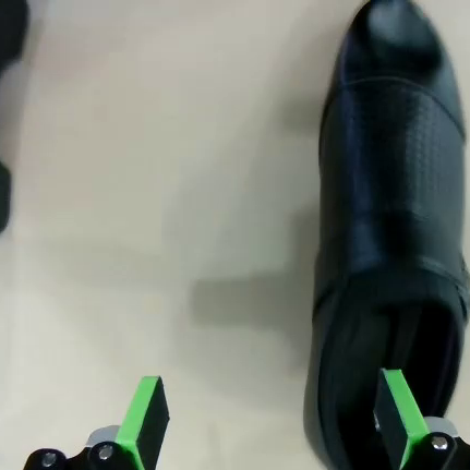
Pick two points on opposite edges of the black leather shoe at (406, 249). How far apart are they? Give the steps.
Real size ≈ 6.5 cm
Opposite edges: (320, 245), (460, 252)
Size in pixels = √((460 − 320)² + (252 − 245)²) = 140 px
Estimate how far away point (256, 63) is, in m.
0.216
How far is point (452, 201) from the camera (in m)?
0.178
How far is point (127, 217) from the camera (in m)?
0.239
